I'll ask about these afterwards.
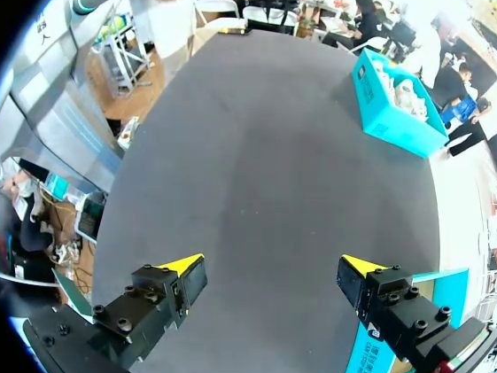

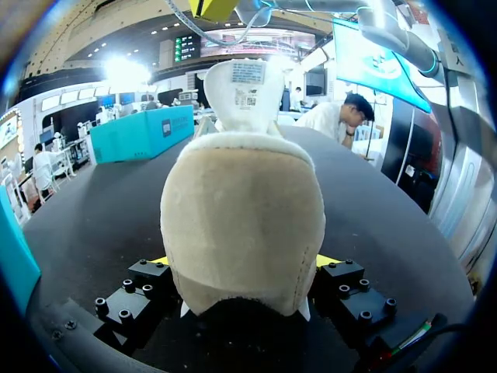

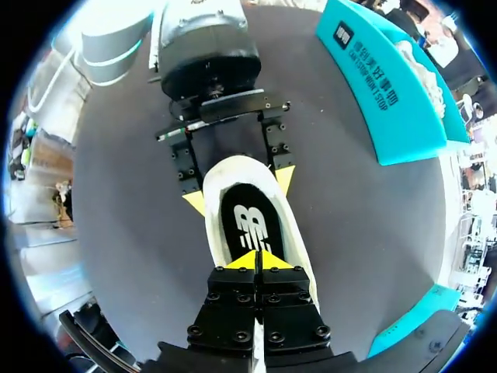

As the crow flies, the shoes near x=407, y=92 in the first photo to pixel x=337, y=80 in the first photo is 28.2 centimeters.
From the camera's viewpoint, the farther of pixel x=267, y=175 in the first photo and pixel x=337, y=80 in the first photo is pixel x=337, y=80 in the first photo.
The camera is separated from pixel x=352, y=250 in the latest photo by 20.8 centimeters.
